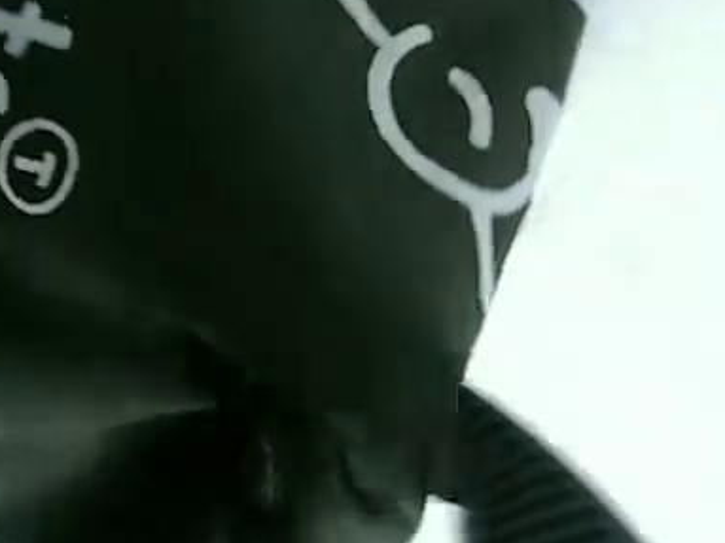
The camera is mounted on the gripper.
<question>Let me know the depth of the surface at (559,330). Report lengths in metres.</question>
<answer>Approximately 0.170 m</answer>
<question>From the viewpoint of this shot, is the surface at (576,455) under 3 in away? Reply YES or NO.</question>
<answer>NO</answer>
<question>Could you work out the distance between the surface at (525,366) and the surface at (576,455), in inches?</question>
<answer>Approximately 1.0 in</answer>
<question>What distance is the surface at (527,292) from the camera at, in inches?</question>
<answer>Approximately 6.5 in</answer>
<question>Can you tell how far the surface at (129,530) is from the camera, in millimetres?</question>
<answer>Approximately 98 mm</answer>
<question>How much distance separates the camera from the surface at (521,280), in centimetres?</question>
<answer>Approximately 16.5 cm</answer>
